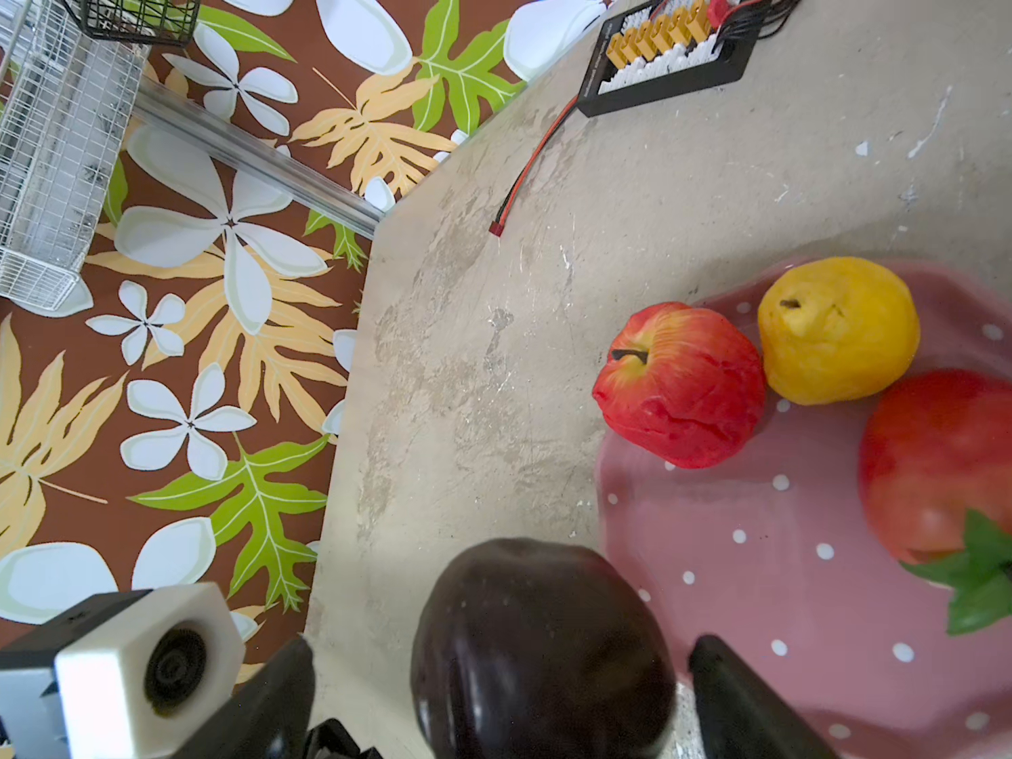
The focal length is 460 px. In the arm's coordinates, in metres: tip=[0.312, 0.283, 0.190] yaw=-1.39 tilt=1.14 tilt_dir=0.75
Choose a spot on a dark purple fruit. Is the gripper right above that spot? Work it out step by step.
Dark purple fruit: at (541, 659)
Going straight down, the gripper lands at: (498, 666)
Error right in the picture ≈ 0.013 m
Error up in the picture ≈ 0.002 m
Picture right, in the arm's axes = (cos(yaw), sin(yaw)) = (cos(-1.39), sin(-1.39)) = (0.180, -0.984)
Picture up, in the arm's axes = (-sin(yaw), cos(yaw)) = (0.984, 0.180)
Move = error right × picture right + error up × picture up = 0.013 × (0.180, -0.984) + 0.002 × (0.984, 0.180) = (0.004, -0.012) m
Goal = tip + move = (0.312, 0.283) + (0.004, -0.012) = (0.316, 0.271) m
Length of the move = √(0.004² + (-0.012)²) = 0.013 m
Lined up (within 0.02 m)? 0.013 < 0.02, so yes
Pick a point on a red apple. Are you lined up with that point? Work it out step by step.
Red apple: at (681, 379)
Going straight down, the gripper lands at: (498, 666)
Error right in the picture ≈ 0.000 m
Error up in the picture ≈ 0.095 m
Picture right, in the arm's axes = (cos(yaw), sin(yaw)) = (cos(-1.39), sin(-1.39)) = (0.180, -0.984)
Picture up, in the arm's axes = (-sin(yaw), cos(yaw)) = (0.984, 0.180)
Move = error right × picture right + error up × picture up = 0.000 × (0.180, -0.984) + 0.095 × (0.984, 0.180) = (0.093, 0.017) m
Goal = tip + move = (0.312, 0.283) + (0.093, 0.017) = (0.405, 0.300) m
Length of the move = √(0.093² + 0.017²) = 0.095 m
Lined up (within 0.02 m)? 0.095 ≥ 0.02, so no
